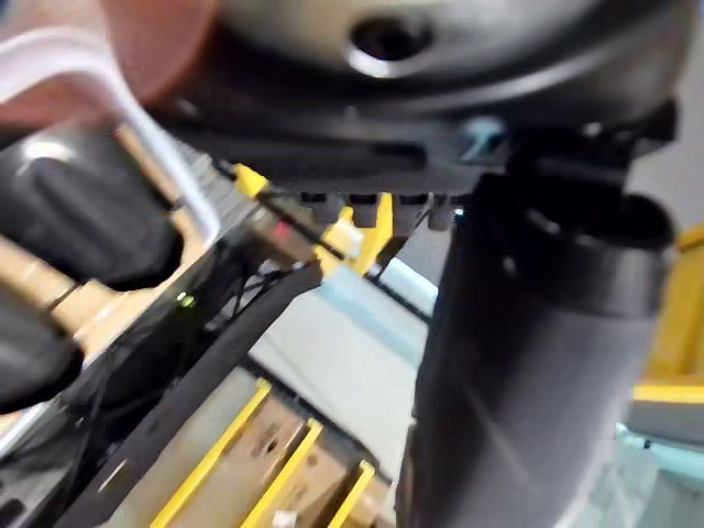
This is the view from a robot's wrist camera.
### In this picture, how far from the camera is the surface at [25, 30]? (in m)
Approx. 0.232 m.

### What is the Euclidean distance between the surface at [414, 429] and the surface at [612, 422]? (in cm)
Approx. 3.6 cm.

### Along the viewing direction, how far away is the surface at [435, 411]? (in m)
Approx. 0.060 m.

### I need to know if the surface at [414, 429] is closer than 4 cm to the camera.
No.

